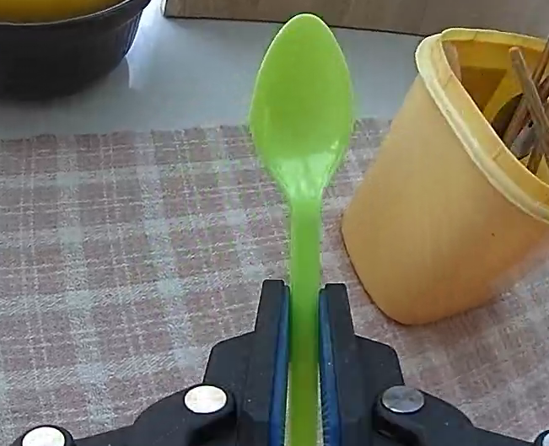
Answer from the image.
Which object has the greater depth, pixel (0, 1) or pixel (323, 346)? Return JSON. Answer: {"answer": "pixel (0, 1)"}
Can you tell how far pixel (449, 130) is from the camera (cm)? Return JSON. Answer: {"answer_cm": 21.1}
What depth would a depth sensor at the camera report for pixel (171, 377) (cm)? Return JSON. Answer: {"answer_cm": 24.4}
What's the range from the camera to pixel (376, 106) (cm)? Return JSON. Answer: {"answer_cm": 41.8}
What's the depth of pixel (164, 324) in this frame (cm)? Return JSON. Answer: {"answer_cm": 25.9}
How far away from the viewer does pixel (137, 196) sit (cm)? Return JSON. Answer: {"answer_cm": 29.6}
